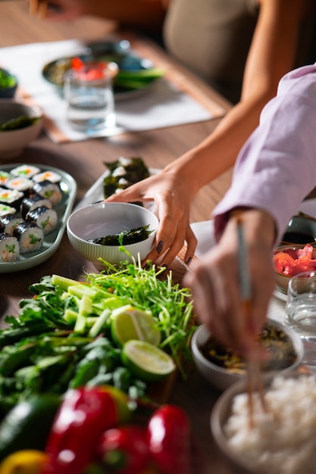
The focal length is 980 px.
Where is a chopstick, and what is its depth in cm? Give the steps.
Location: (248, 307)
Opposite edges: (239, 216), (252, 425)
Apparent size = √((252 − 239)² + (425 − 216)²) = 209 px
Physical size ≈ 19.9 cm
Distance from the camera = focal length × physical size / apparent size = 980 × 19.9 / 209 = 93.3 cm
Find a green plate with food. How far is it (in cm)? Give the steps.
Location: (126, 74)
Opposite edges: (44, 67), (162, 74)
Apparent size = √((162 − 44)² + (74 − 67)²) = 118 px
Physical size ≈ 22.8 cm
Distance from the camera = focal length × physical size / apparent size = 980 × 22.8 / 118 = 189.4 cm
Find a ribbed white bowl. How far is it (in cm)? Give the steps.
Location: (109, 226)
Opposite edges: (67, 234), (157, 227)
Apparent size = √((157 − 67)² + (234 − 227)²) = 90 px
Physical size ≈ 12.0 cm
Distance from the camera = focal length × physical size / apparent size = 980 × 12.0 / 90 = 130.7 cm
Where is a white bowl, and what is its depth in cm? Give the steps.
Location: (225, 374)
Opposite edges: (195, 363), (303, 347)
Apparent size = √((303 − 195)² + (363 − 347)²) = 109 px
Physical size ≈ 11.6 cm
Distance from the camera = focal length × physical size / apparent size = 980 × 11.6 / 109 = 104.3 cm
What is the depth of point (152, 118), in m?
1.751
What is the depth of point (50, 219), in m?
1.344
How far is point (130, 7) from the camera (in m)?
2.149
